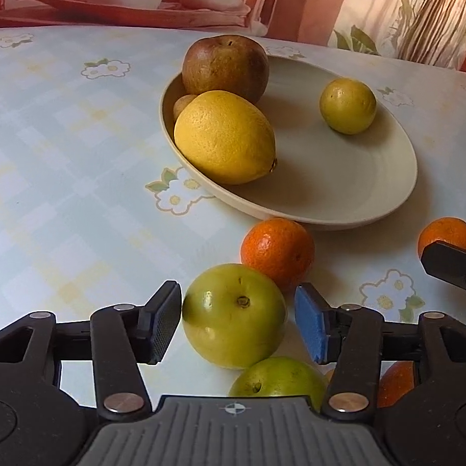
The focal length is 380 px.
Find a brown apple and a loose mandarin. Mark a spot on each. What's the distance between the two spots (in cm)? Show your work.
Brown apple: at (225, 68), depth ≈ 25.4 cm
Loose mandarin: at (278, 252), depth ≈ 18.5 cm
Gap in the image plane ≈ 12.0 cm
Depth gap = 25.4 - 18.5 = 6.9 cm
Straight-line distance = sqrt(gap in the image plane^2 + depth gap^2) = sqrt(12.0^2 + 6.9^2) = 13.8 cm
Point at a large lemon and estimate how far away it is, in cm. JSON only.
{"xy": [225, 135], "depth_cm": 21.1}
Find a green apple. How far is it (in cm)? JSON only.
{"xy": [235, 314], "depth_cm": 15.1}
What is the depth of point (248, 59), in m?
0.26
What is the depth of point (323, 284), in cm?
21.5
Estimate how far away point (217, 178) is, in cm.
22.3
